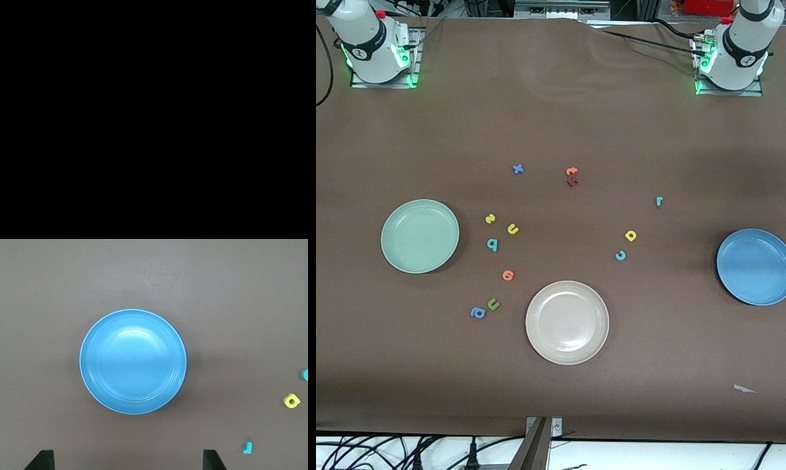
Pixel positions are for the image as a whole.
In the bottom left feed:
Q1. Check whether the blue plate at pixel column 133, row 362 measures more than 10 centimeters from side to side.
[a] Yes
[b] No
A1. a

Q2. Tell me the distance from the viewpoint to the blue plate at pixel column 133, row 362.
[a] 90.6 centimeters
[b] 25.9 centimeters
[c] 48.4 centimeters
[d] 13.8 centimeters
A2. c

